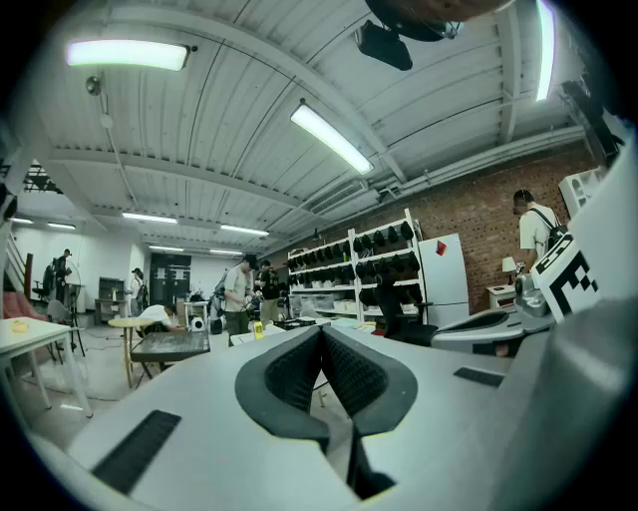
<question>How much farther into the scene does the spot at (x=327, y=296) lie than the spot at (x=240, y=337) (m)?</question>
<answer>2.14 meters farther.</answer>
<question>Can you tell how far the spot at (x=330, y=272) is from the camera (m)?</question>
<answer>Looks like 3.00 meters.</answer>
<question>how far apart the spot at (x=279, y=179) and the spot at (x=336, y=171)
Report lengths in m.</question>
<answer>They're about 1.05 meters apart.</answer>
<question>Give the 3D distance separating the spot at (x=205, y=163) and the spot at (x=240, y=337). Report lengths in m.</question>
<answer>Close to 2.55 meters.</answer>
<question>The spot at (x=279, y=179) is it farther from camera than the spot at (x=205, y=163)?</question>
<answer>yep</answer>
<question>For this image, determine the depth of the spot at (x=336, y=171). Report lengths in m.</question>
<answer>The spot at (x=336, y=171) sits about 2.50 meters away.</answer>
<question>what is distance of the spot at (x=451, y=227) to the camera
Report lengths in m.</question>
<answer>Roughly 2.06 meters from the viewpoint.</answer>
